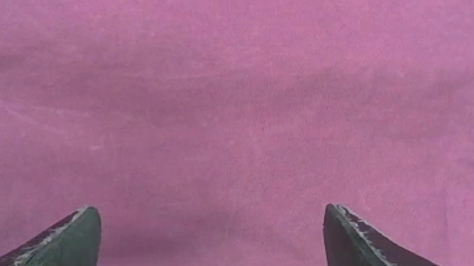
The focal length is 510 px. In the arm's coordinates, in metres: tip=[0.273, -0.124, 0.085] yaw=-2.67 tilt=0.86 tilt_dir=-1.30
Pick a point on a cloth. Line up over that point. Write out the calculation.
Cloth: pixel (208, 26)
Where the gripper would land: (181, 186)
Gap right in the image ≈ 0.011 m
Gap up in the image ≈ 0.068 m
Image right, in the arm's axes = (cos(yaw), sin(yaw)) = (cos(-2.67), sin(-2.67)) = (-0.891, -0.454)
Image up, in the arm's axes = (-sin(yaw), cos(yaw)) = (0.454, -0.891)
Move = gap right × image right + gap up × image up = 0.011 × (-0.891, -0.454) + 0.068 × (0.454, -0.891) = (0.021, -0.066) m
Goal = tip + move = (0.273, -0.124) + (0.021, -0.066) = (0.294, -0.190) m
Distance to move = √(0.021² + (-0.066)²) = 0.069 m
Lined up before the move (within 0.02 m)? 0.069 ≥ 0.02, so no
